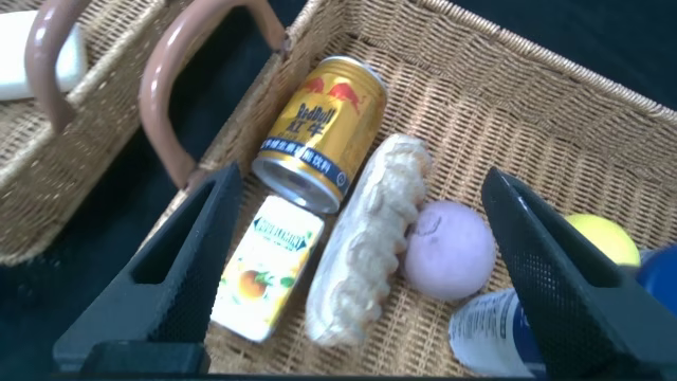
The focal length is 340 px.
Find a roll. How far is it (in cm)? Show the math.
Location: (369, 243)
Opposite edges: (328, 345), (408, 137)
Size in pixels = sqrt((408 - 328)^2 + (345 - 137)^2) = 223 px
Physical size ≈ 13.2 cm
Distance = focal length * physical size / size in pixels = 340 * 13.2 / 223 = 20.1 cm
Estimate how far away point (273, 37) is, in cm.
21.6
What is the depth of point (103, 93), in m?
0.219
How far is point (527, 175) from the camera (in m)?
0.289
